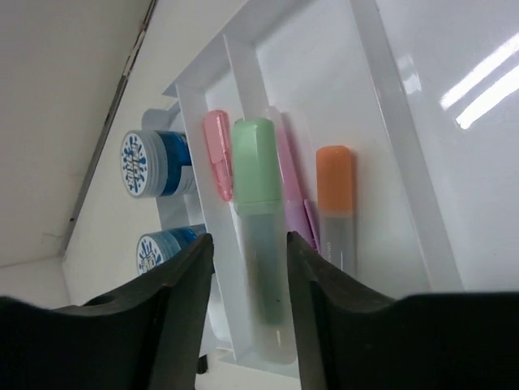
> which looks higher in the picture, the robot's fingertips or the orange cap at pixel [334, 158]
the orange cap at pixel [334, 158]
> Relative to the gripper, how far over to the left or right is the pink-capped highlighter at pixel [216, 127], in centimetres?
left: 3.5
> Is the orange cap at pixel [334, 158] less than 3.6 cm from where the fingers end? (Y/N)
N
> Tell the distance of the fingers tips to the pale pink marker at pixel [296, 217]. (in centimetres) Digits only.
8.5
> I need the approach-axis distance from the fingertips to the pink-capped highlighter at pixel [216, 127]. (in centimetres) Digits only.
15.7
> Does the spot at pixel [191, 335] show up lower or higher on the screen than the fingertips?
lower
